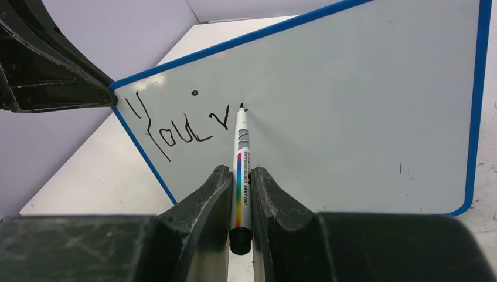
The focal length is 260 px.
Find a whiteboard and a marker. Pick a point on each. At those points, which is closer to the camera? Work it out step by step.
Whiteboard: at (354, 79), depth ≈ 19.0 cm
Marker: at (240, 227), depth ≈ 10.4 cm
Comparison: 10.4 < 19.0
Closer: marker
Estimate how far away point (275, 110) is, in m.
0.217
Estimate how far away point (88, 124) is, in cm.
67.3
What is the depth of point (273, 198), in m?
0.092
